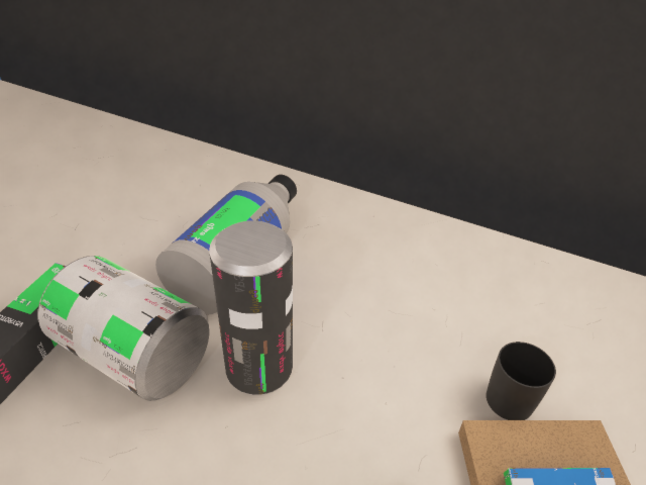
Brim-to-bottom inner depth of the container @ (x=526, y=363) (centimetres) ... 4 cm
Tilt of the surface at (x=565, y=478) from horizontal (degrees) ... 10°
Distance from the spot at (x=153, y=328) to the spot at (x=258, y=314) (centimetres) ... 8 cm
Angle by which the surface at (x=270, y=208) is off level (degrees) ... 44°
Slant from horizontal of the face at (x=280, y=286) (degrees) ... 90°
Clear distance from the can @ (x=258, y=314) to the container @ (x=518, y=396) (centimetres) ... 15 cm
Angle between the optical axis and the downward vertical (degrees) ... 50°
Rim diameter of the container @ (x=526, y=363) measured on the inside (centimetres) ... 4 cm
